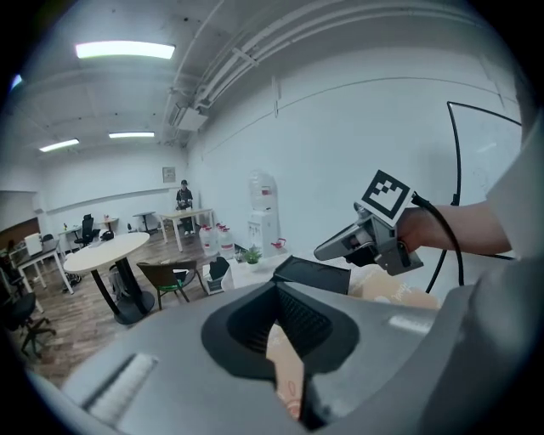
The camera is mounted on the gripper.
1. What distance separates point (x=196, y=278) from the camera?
It's roughly 60.2 in from the lens.
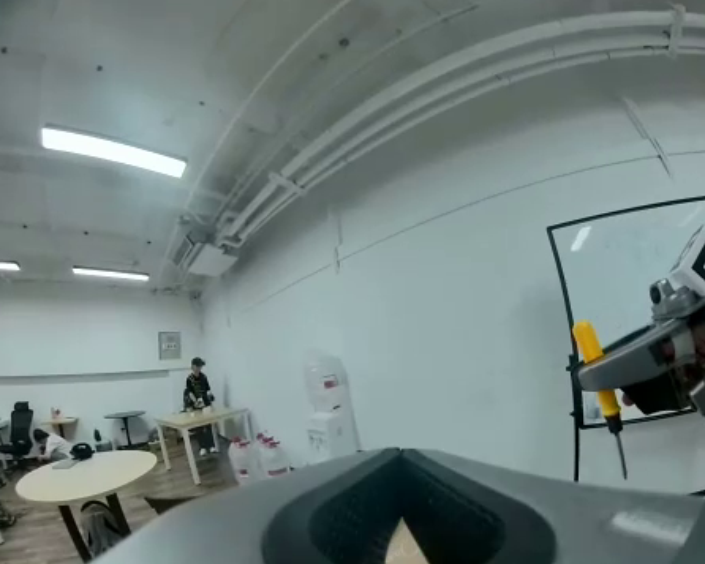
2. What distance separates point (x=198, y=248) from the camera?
It's roughly 119.3 in from the lens.
